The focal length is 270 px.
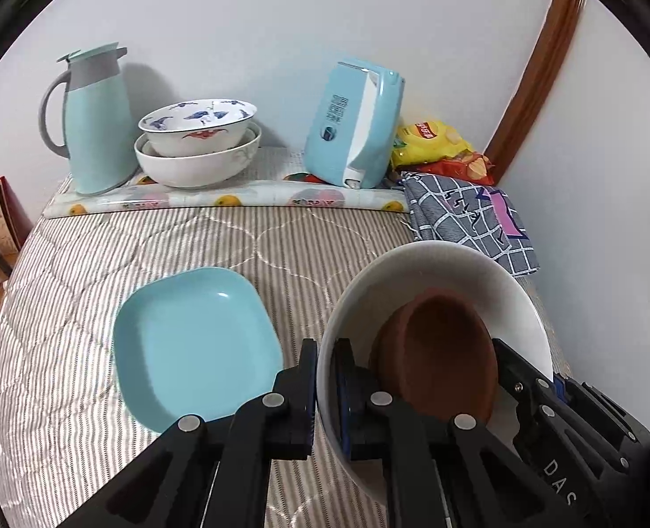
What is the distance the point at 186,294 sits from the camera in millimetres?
241

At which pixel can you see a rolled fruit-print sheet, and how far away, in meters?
(222,200), 0.343 meters

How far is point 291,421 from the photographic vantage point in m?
0.07

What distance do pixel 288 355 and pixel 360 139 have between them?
29.4 cm

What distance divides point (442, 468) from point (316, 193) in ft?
1.18

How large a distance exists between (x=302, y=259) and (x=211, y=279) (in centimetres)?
11.8

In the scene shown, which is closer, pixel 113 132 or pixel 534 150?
pixel 113 132

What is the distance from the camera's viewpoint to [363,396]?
79mm

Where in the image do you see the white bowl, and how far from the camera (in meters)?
(452,270), 0.131 meters

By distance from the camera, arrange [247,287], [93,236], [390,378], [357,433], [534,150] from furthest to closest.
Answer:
[534,150] → [93,236] → [247,287] → [390,378] → [357,433]

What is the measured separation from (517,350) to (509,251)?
0.38 metres

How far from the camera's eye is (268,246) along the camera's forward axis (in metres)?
0.33

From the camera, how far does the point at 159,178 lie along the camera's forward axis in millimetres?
306

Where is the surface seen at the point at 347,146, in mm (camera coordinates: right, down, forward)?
(33, -174, 375)

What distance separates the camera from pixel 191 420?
62mm

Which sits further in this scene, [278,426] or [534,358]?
[534,358]

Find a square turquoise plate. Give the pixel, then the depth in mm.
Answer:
(196, 346), 224 mm

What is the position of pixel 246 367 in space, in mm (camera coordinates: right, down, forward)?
(-70, 91, 223)

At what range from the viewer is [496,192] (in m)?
0.47

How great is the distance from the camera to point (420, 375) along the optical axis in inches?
4.49

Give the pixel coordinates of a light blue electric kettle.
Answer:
[96,132]
